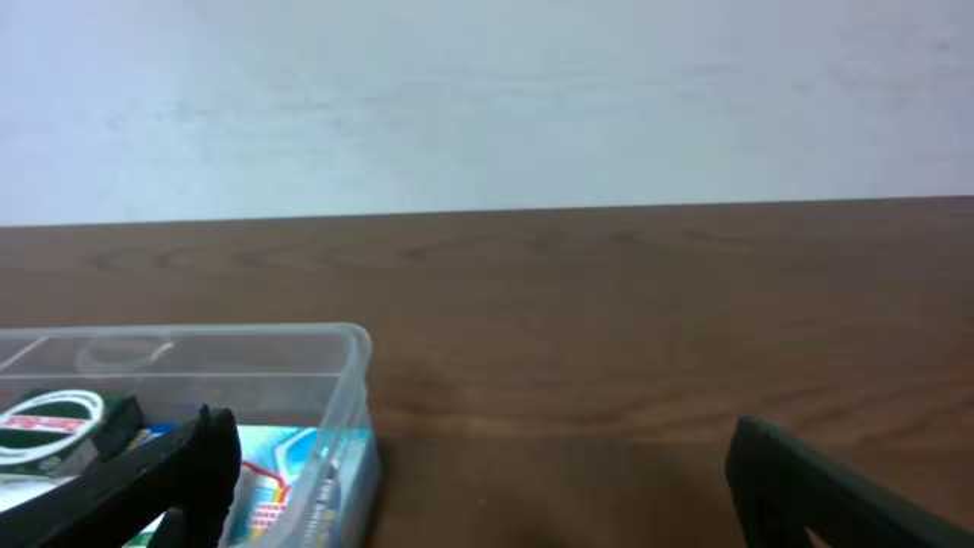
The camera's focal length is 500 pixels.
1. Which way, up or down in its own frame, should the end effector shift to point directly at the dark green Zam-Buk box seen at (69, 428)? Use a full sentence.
To aim directly at the dark green Zam-Buk box seen at (69, 428), the end effector must shift, in its own frame, down.
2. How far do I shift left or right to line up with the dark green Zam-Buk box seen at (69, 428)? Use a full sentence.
For the fingers to line up with the dark green Zam-Buk box, the hand should shift 9 inches to the left.
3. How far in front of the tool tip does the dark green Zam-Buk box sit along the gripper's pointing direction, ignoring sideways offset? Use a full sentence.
Counting only the direction the gripper points, the dark green Zam-Buk box is ahead of the jaw tips by 5 inches.
